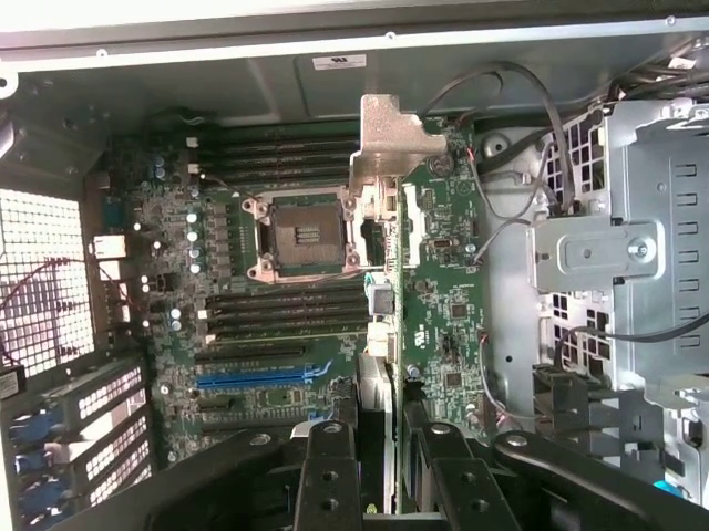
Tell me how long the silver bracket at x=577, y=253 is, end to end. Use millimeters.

Roughly 92 millimeters.

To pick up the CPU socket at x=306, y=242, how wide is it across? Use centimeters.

8.1 centimeters wide.

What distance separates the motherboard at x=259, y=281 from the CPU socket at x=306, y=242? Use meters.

Estimated: 0.050 meters.

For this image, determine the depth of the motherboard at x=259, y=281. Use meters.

Estimated at 0.361 meters.

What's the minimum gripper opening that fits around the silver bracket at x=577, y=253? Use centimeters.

Maybe 4.8 centimeters.

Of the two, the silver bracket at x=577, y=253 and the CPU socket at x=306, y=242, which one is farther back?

The CPU socket is more distant.

